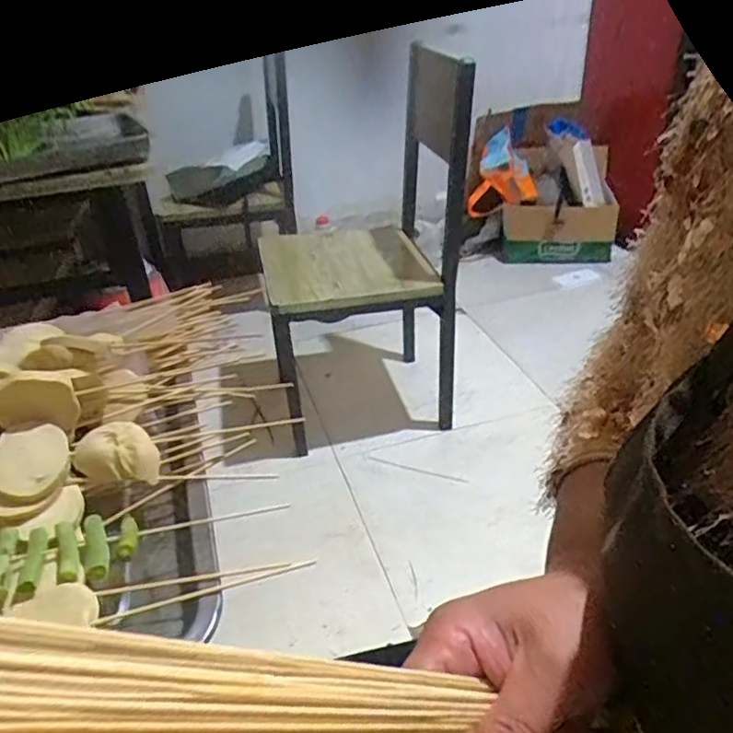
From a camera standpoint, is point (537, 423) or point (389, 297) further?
point (537, 423)

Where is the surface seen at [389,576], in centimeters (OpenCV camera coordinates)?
(4.6, 41.3, 125.0)

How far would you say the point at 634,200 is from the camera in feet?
8.04

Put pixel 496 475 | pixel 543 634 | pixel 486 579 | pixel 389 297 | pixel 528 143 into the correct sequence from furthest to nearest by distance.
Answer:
pixel 528 143 → pixel 496 475 → pixel 389 297 → pixel 486 579 → pixel 543 634

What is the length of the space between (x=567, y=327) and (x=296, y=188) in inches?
37.31

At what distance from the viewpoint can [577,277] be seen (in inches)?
89.83

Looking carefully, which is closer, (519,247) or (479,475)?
(479,475)

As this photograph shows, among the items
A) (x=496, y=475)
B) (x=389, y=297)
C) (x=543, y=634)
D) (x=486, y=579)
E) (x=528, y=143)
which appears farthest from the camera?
(x=528, y=143)

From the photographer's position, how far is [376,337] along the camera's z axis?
6.648ft

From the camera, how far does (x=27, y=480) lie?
1.181 ft

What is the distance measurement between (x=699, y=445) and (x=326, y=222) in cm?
185.1

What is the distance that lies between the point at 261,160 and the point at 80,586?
166.1 centimetres

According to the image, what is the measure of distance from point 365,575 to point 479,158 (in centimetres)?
141.9

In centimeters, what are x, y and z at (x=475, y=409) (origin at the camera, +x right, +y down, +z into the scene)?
(27.8, 10.9, 162.1)

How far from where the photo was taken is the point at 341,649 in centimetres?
117.7

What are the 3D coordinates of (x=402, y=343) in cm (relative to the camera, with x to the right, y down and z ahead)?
(11.1, -6.9, 194.7)

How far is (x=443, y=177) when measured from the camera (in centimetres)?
230.2

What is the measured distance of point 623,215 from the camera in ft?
7.77

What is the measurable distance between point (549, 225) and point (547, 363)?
0.73m

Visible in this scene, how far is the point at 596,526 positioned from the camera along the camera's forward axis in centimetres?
30.8

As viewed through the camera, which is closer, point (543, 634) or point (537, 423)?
point (543, 634)

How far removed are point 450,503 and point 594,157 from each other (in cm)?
147.8

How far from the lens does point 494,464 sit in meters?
1.52
